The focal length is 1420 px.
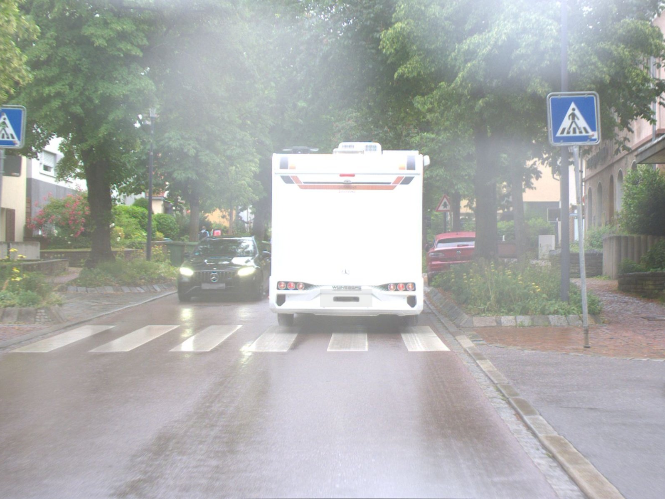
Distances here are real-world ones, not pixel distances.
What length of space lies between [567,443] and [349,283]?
10.5 metres

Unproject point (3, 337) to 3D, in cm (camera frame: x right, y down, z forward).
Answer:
(-459, 121, 1992)

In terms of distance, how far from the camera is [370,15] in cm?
2747

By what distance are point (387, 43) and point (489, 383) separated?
15704 millimetres

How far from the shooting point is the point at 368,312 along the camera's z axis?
66.6 feet

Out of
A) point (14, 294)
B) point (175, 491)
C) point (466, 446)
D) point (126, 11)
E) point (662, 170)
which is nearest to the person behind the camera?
point (175, 491)

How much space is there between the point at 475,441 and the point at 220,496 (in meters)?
2.77

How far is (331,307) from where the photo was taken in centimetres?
2027

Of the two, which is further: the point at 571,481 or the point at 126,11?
the point at 126,11

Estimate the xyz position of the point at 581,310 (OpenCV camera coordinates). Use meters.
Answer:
(3.92, 0.96, 22.40)

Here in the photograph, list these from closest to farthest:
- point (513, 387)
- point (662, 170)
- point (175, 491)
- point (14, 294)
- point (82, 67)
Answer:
point (175, 491), point (513, 387), point (14, 294), point (82, 67), point (662, 170)

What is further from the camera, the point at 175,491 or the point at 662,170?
the point at 662,170

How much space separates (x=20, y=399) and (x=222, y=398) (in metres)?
1.82

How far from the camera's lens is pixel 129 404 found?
12289mm

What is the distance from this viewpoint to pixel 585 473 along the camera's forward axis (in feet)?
29.1

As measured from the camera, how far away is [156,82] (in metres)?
31.9

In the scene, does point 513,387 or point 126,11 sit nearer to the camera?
point 513,387

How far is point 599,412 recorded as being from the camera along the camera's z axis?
1161 centimetres

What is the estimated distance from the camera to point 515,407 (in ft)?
40.1

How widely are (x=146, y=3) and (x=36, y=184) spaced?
90.2 feet

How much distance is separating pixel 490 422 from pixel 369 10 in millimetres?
17846

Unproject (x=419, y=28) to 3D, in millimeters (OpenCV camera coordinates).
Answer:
(1541, -3913, 25297)

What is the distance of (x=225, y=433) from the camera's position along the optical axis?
10.5 m
